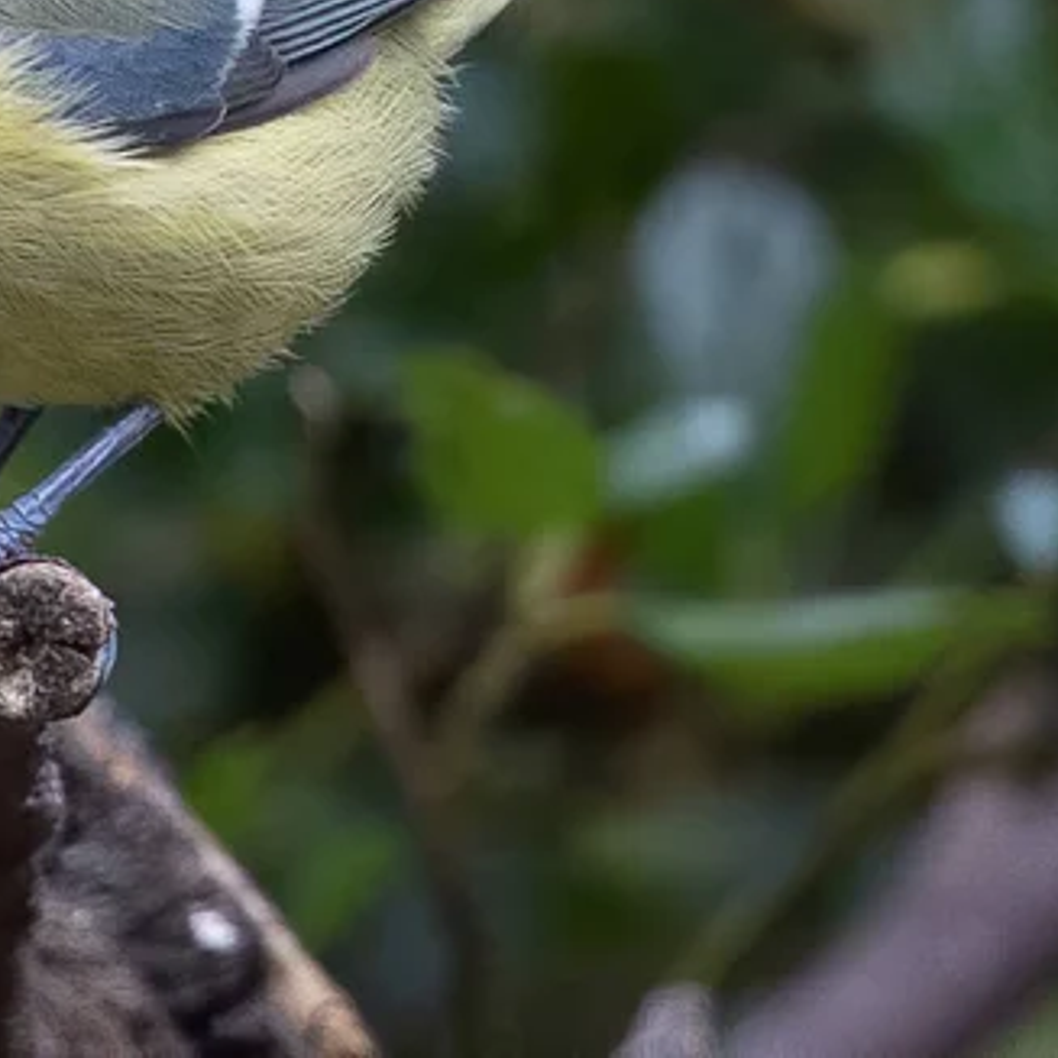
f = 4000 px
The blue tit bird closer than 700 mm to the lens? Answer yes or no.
yes
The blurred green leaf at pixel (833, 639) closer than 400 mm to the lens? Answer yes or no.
yes
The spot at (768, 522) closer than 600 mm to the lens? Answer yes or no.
yes
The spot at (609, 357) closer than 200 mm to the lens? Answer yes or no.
no
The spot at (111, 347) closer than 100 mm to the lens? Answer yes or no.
no
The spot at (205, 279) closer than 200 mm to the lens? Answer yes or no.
no
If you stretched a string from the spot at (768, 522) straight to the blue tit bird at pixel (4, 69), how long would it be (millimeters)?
roughly 99 mm
